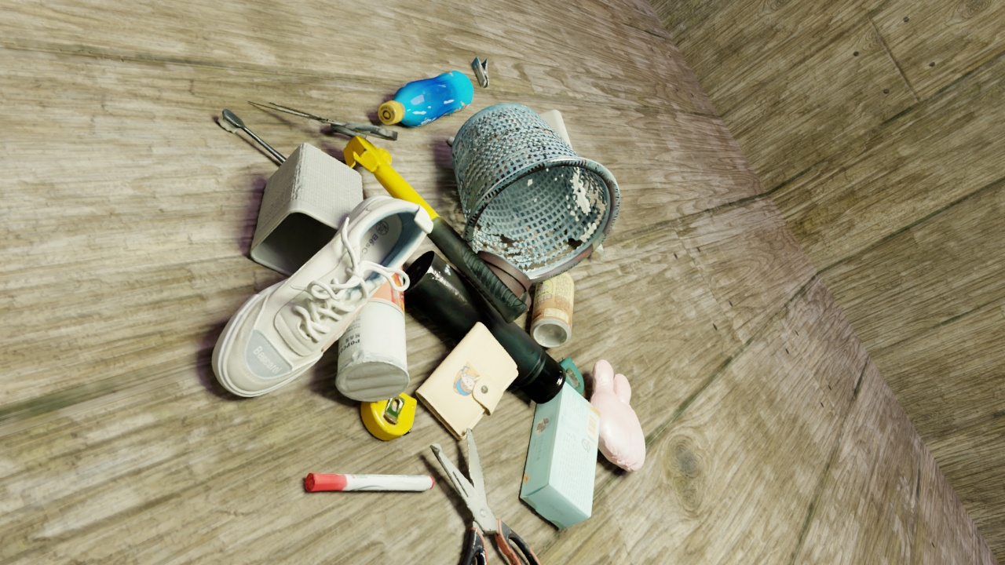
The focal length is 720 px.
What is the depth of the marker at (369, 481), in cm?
69.2
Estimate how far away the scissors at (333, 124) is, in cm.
86.6
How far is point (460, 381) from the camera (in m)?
0.817
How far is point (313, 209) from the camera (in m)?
0.715
